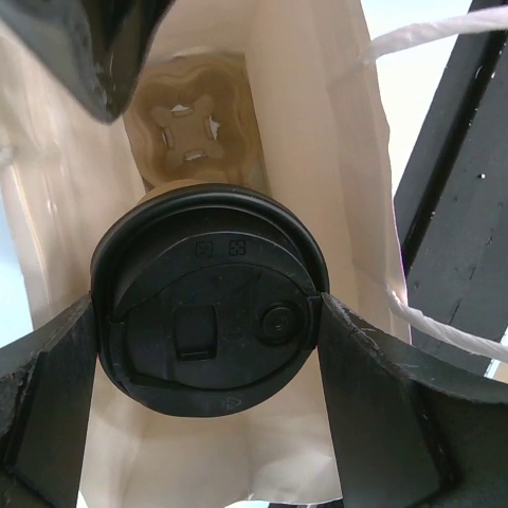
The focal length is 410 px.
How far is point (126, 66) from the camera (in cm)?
10.8
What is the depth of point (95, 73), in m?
0.10
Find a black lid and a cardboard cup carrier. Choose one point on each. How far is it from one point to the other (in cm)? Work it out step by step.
Black lid: at (210, 303), depth ≈ 12.8 cm
Cardboard cup carrier: at (193, 132), depth ≈ 35.3 cm
Offset across the image ≈ 11.9 cm
Depth offset = 35.3 - 12.8 = 22.5 cm
Total distance = sqrt(offset across the image^2 + depth offset^2) = sqrt(11.9^2 + 22.5^2) = 25.5 cm
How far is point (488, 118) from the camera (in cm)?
38.3
